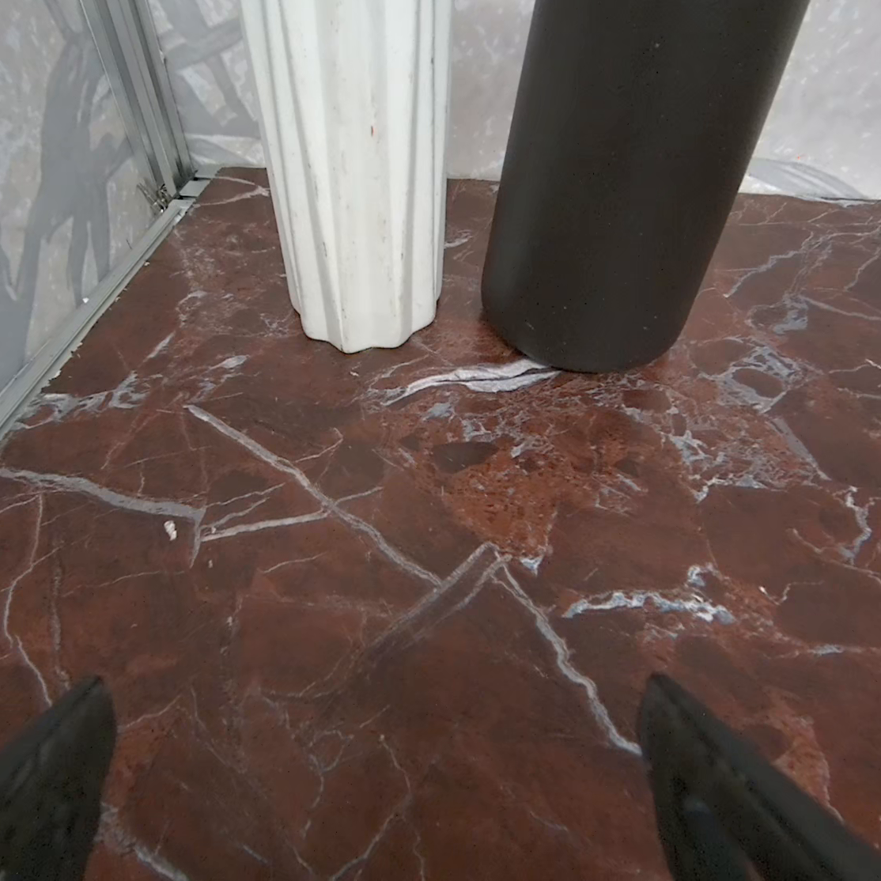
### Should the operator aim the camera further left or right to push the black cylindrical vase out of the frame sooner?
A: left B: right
A: left

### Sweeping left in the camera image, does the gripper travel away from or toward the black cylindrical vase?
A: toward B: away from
B: away from

